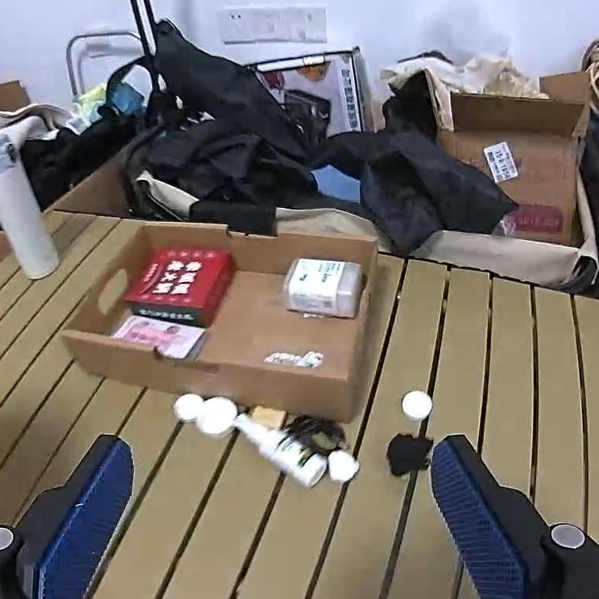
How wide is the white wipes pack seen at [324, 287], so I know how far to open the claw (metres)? I'd estimate 0.085 m.
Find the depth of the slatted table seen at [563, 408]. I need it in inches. Maybe 17.1 in.
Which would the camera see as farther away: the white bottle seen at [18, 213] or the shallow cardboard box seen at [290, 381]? That's the white bottle.
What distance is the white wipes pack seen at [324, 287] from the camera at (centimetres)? Looks like 52.7 cm.
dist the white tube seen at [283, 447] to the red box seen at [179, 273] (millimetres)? I get 272 mm.
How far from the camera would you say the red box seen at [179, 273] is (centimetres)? Roughly 58.4 cm from the viewpoint.
